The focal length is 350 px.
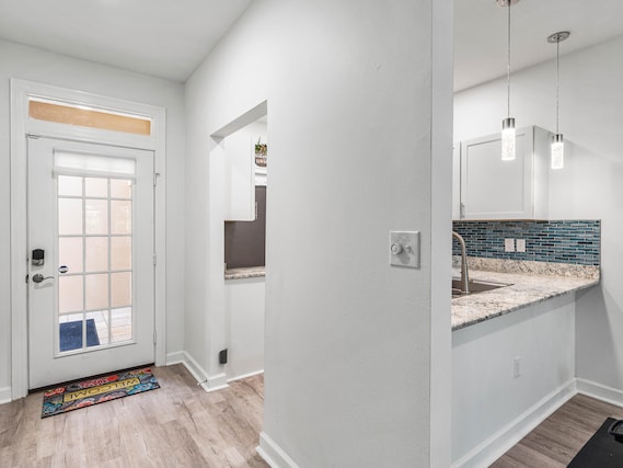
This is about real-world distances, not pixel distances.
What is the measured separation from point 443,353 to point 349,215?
2.03ft

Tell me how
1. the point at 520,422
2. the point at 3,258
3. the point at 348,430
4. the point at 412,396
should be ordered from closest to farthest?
the point at 412,396 → the point at 348,430 → the point at 520,422 → the point at 3,258

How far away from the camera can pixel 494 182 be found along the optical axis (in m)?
2.94

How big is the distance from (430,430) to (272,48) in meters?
1.94

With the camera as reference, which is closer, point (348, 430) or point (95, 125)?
point (348, 430)

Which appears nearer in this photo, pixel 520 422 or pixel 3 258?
pixel 520 422

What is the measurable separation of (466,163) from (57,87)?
3.46 m

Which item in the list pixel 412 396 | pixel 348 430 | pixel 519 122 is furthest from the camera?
pixel 519 122

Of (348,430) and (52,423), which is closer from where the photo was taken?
(348,430)

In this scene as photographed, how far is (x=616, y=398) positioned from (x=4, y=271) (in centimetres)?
453

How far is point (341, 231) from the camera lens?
1497 millimetres

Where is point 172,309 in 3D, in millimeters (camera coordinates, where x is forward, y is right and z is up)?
(3269, -1305, -709)

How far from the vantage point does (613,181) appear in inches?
100

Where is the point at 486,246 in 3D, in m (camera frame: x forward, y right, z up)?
(3.34, 1.66, -0.11)

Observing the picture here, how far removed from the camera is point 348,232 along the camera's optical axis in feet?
4.78

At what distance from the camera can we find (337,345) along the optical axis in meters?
1.51

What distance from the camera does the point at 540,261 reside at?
116 inches

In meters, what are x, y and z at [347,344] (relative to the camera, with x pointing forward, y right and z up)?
(1.46, 0.15, -0.46)

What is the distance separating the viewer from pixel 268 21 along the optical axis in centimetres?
198

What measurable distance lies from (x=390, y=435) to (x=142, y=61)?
125 inches

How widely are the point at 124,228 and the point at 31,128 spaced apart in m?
0.99

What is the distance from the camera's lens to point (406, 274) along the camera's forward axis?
1203 mm

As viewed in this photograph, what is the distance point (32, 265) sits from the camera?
266cm
